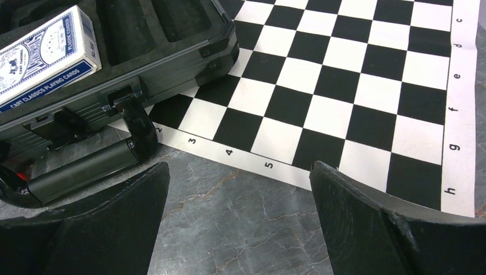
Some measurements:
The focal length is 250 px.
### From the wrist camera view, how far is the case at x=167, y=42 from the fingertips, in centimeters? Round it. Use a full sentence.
The case at x=167, y=42 is located 13 centimeters from the end effector's fingertips.

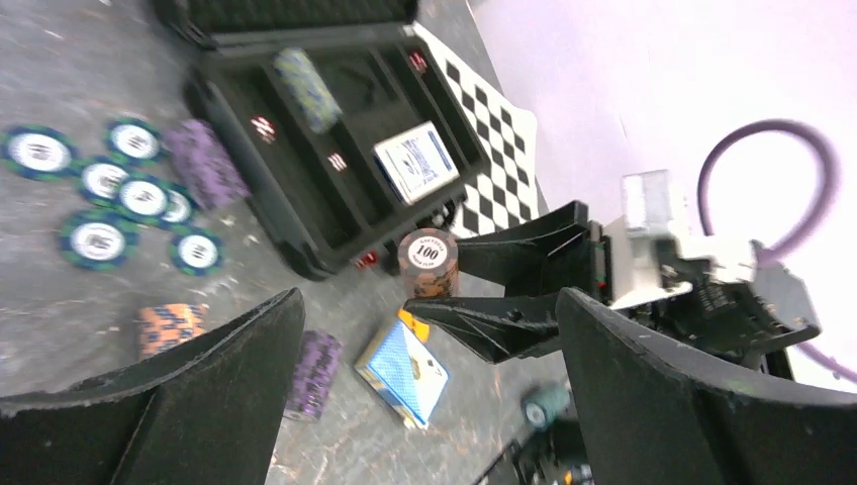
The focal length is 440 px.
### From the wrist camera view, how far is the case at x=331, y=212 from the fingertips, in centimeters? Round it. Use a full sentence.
The case at x=331, y=212 is located 28 centimeters from the end effector's fingertips.

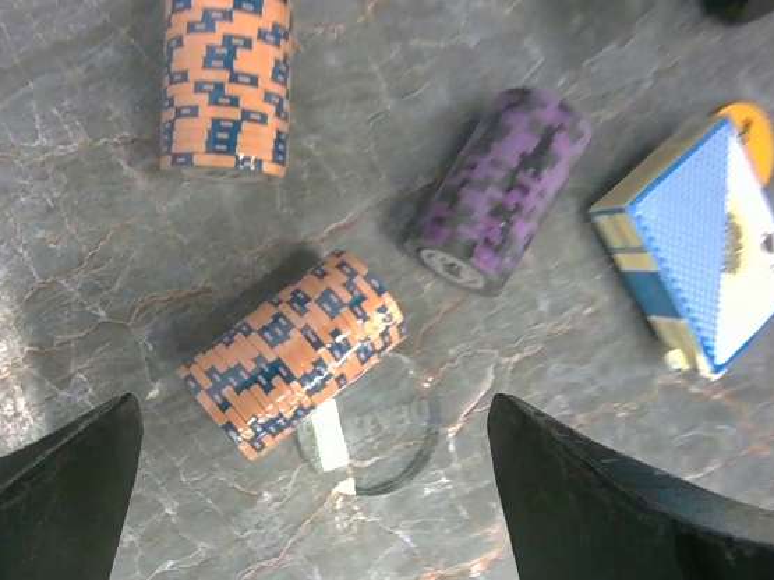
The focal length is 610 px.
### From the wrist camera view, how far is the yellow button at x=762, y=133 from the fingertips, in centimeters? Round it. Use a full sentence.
The yellow button at x=762, y=133 is located 28 centimeters from the end effector's fingertips.

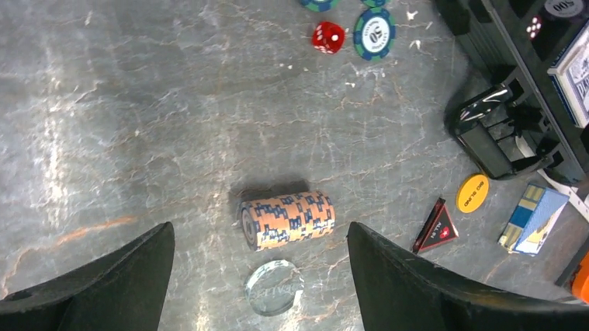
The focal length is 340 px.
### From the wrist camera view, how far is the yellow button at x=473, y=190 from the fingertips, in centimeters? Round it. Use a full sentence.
The yellow button at x=473, y=190 is located 34 centimeters from the end effector's fingertips.

